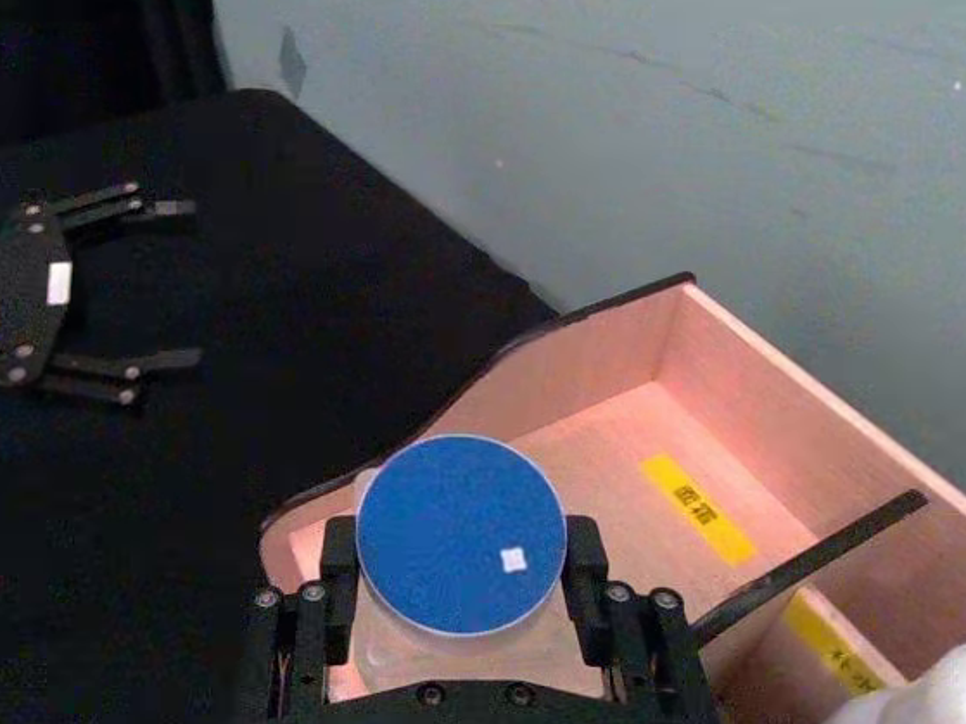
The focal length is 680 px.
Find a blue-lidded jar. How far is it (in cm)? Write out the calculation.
Position in the image: (460, 536)
Edges: (362, 567), (565, 551)
Span in the image = √((565 - 362)² + (567 - 551)²) = 204 px
True span ≈ 4.4 cm
Distance from the camera = focal length × true span / span in the image = 680 × 4.4 / 204 = 14.7 cm
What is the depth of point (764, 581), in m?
0.183
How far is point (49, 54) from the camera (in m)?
0.760
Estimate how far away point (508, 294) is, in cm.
48.6
